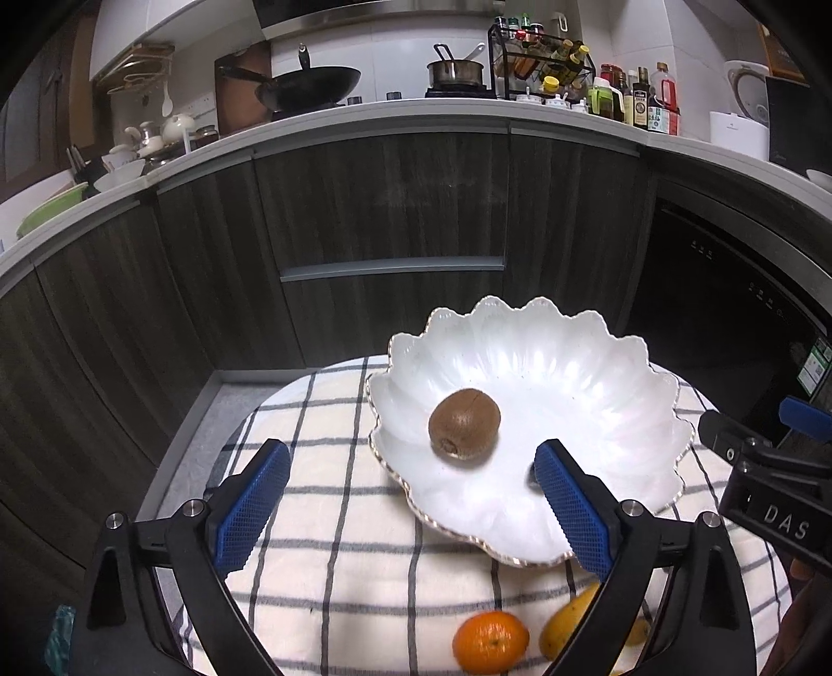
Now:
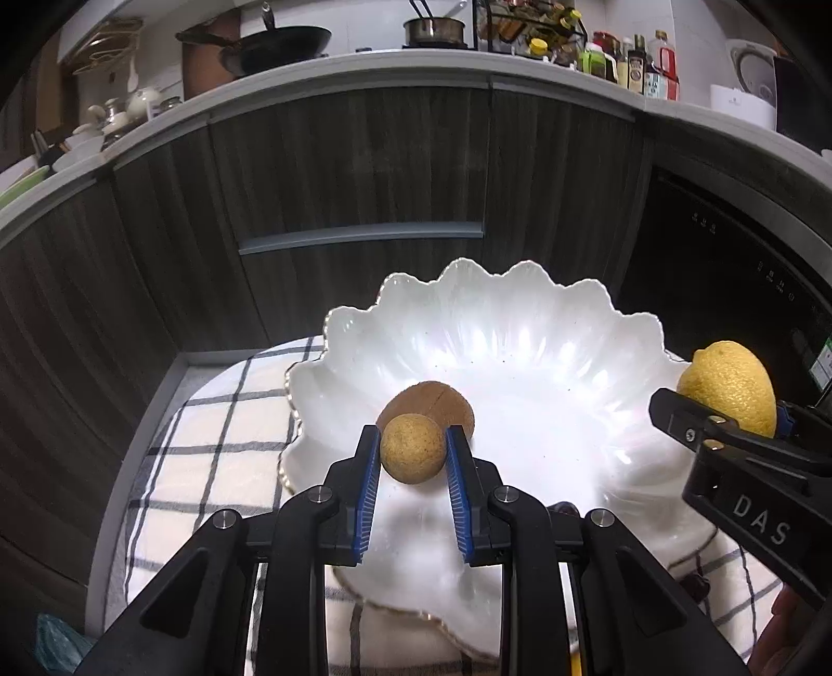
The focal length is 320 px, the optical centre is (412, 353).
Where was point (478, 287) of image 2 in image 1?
[502, 320]
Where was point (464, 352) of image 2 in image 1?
[492, 369]
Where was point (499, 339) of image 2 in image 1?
[519, 359]
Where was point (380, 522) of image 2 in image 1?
[434, 491]
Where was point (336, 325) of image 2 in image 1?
[397, 348]
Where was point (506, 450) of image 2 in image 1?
[527, 441]
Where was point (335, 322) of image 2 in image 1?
[396, 345]
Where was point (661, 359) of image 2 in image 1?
[646, 373]
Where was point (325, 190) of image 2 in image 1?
[362, 225]
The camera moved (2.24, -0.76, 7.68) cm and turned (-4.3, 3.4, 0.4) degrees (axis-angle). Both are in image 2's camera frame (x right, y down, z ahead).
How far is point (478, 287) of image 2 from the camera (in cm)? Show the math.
In image 1: (502, 320)
Lens distortion: small
With the camera's turn undone = (502, 320) rotated by (4.3, -3.4, -0.4) degrees = (482, 296)
Disparity in y = 296 - 287 = 9 px, too small to triangulate
Depth ≈ 27.7 cm
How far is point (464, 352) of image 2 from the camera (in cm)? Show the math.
In image 1: (492, 369)
Lens distortion: small
With the camera's turn undone = (492, 369) rotated by (4.3, -3.4, -0.4) degrees = (472, 344)
Disparity in x = 472 - 464 = 8 px, too small to triangulate
Depth ≈ 27.4 cm
